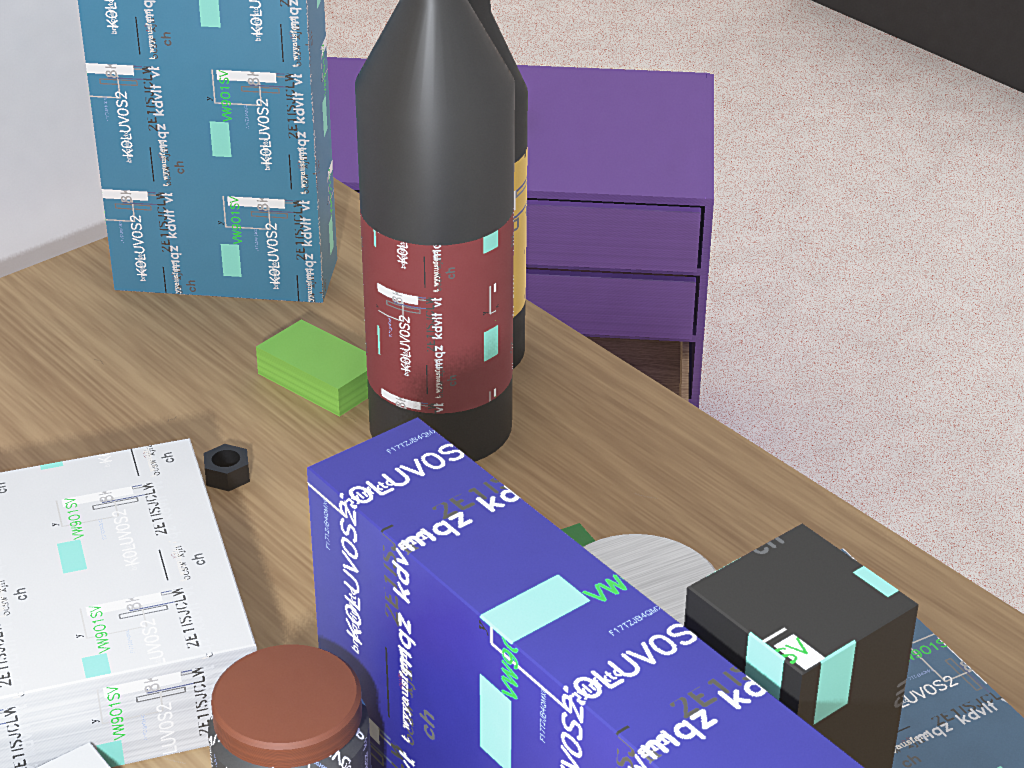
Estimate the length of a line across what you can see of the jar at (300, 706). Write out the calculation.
Real size ≈ 6.7 cm
Edge pixels: (211, 706), (365, 706)
Size in pixels = 365 - 211 = 154 px
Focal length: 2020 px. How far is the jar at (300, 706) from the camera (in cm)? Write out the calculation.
Depth = focal length * real size / size in pixels = 2020 * 6.7 / 154 = 87.9 cm
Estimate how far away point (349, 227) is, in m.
1.436
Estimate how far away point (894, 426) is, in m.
2.758
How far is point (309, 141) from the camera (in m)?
1.284
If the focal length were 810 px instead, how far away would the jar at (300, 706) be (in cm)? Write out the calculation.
Depth = focal length * real size / size in pixels = 810 * 6.7 / 154 = 35.2 cm
